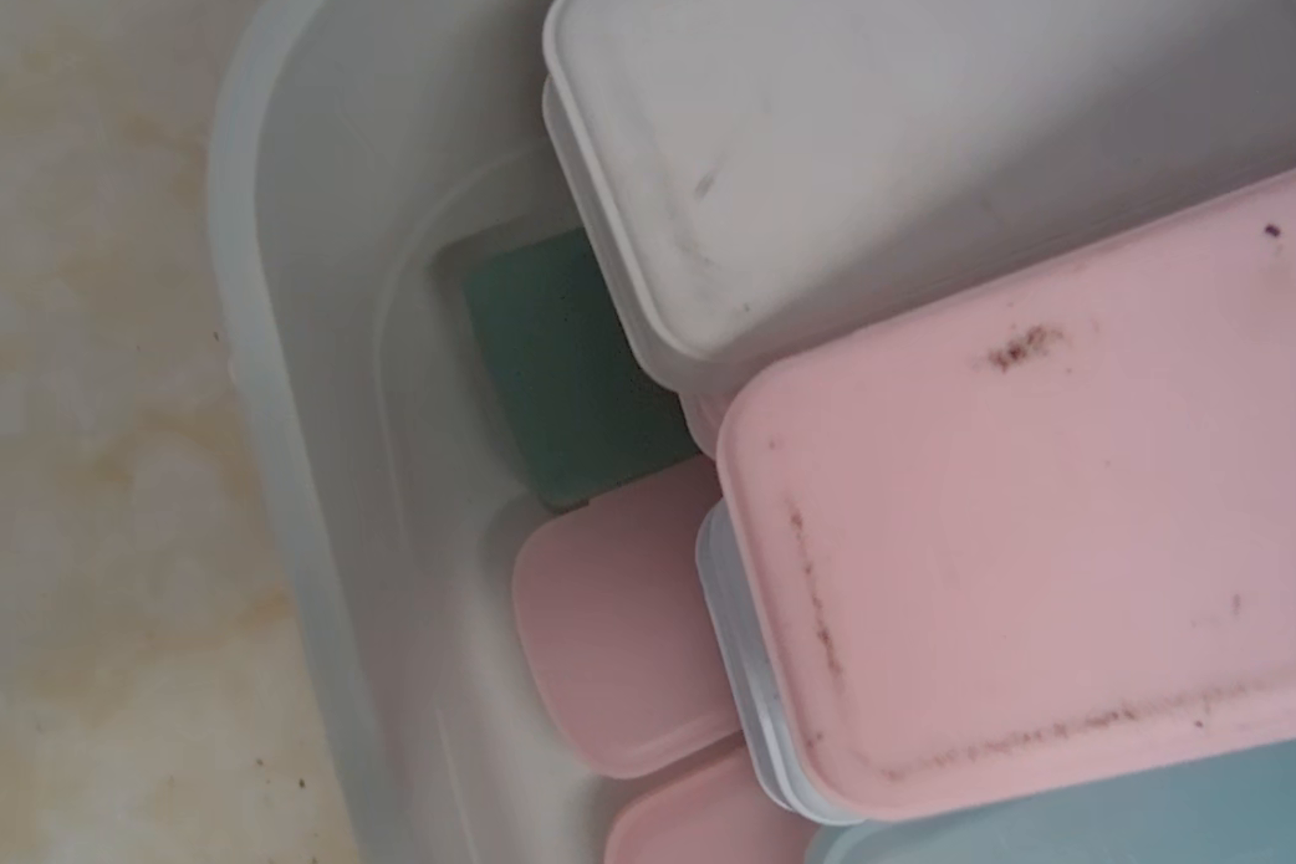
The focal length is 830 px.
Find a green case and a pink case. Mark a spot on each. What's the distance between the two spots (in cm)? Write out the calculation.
Green case: at (557, 361), depth ≈ 23.7 cm
Pink case: at (1269, 505), depth ≈ 15.0 cm
Offset across the image ≈ 14.6 cm
Depth offset = 23.7 - 15.0 = 8.7 cm
Distance = √(offset across the image² + depth offset²) = √(14.6² + 8.7²) = 17.0 cm
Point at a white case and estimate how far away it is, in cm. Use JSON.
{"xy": [919, 90], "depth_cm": 19.2}
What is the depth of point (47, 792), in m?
0.224
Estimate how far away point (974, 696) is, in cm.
15.8
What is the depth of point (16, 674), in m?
0.226
